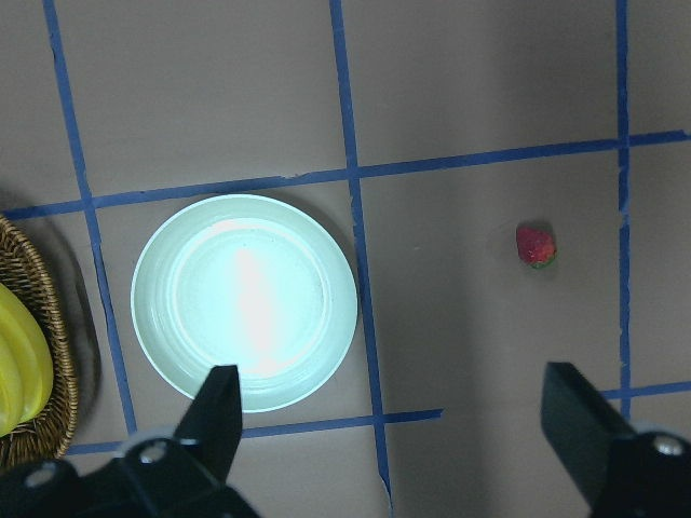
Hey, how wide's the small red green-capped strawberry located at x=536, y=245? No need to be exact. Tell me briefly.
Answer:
3 centimetres
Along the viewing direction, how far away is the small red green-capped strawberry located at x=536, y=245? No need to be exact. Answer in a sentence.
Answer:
It's about 43 centimetres away.
